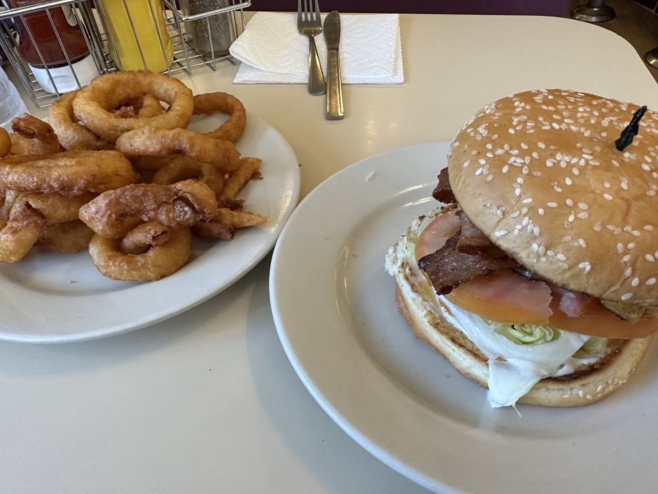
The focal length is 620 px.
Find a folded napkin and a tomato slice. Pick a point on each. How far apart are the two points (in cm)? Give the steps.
Folded napkin: at (291, 50), depth ≈ 58.5 cm
Tomato slice: at (505, 298), depth ≈ 32.6 cm
Difference across the image ≈ 24.6 cm
Depth difference = 58.5 − 32.6 = 25.9 cm
Straight-line distance = √(difference across the image² + depth difference²) = √(24.6² + 25.9²) = 35.7 cm
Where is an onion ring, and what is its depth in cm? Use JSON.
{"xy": [149, 207], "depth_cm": 35.5}
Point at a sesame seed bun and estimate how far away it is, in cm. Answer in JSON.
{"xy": [478, 363], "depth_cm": 33.1}
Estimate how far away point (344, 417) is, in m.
0.292
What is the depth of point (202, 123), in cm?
48.1
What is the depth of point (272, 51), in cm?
58.4
